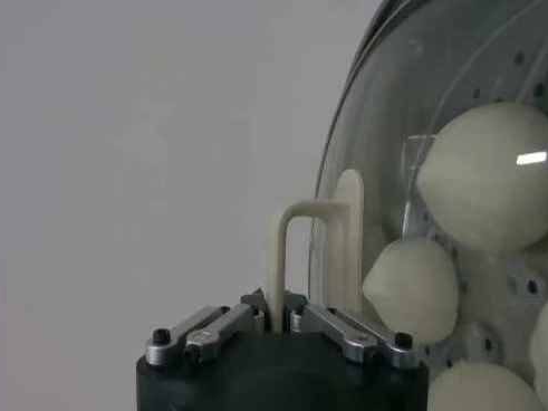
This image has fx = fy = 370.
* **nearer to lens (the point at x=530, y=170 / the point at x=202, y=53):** The point at x=530, y=170.
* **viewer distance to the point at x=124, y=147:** 49.2 centimeters.
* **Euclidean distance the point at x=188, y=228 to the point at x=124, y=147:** 14.0 centimeters.
